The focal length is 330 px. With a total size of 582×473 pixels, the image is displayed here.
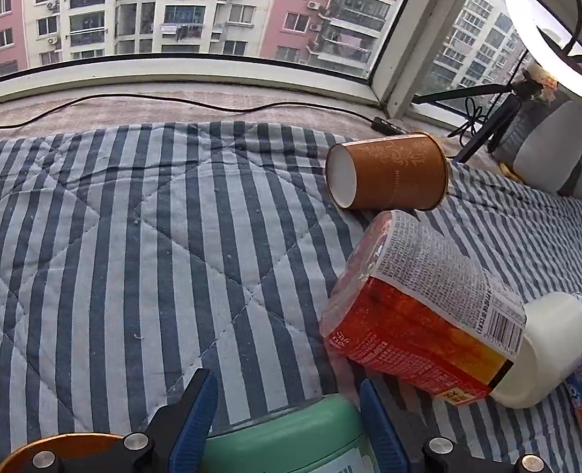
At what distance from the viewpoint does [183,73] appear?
363 millimetres

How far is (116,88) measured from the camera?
1.113 feet

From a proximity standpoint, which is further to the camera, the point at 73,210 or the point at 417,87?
the point at 417,87

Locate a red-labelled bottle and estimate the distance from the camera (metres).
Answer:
(427,323), 0.138 metres

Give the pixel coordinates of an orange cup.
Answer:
(93, 445)

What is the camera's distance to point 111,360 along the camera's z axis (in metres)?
0.154

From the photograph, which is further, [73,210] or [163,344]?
[73,210]

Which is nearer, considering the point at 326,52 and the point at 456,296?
the point at 456,296

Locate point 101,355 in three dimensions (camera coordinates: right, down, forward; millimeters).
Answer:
(-106, 62, 153)

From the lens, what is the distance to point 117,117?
1.002 feet

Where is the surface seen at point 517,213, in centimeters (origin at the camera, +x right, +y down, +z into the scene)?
(31.2, -4.5, 38.1)

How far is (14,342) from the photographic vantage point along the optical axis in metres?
0.138

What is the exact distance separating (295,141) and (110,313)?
218 millimetres

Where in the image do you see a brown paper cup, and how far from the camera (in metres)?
(390, 173), 0.244 metres

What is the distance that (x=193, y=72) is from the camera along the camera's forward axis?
368 millimetres

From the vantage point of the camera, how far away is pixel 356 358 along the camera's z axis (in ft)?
0.531

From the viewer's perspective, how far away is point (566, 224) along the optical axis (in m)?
0.431

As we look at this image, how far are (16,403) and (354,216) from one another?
27.5cm

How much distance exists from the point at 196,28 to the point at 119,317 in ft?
1.264

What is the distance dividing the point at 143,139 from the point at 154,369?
0.198m
